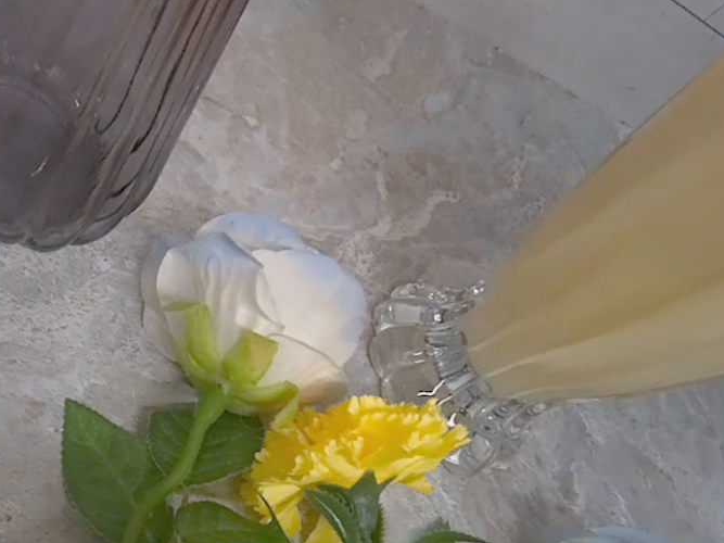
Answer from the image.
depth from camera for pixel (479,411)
The camera is 13.5 in from pixel (479,411).
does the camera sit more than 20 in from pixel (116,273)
no
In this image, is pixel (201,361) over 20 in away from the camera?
no
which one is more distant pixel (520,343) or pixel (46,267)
Pixel (520,343) is deeper.
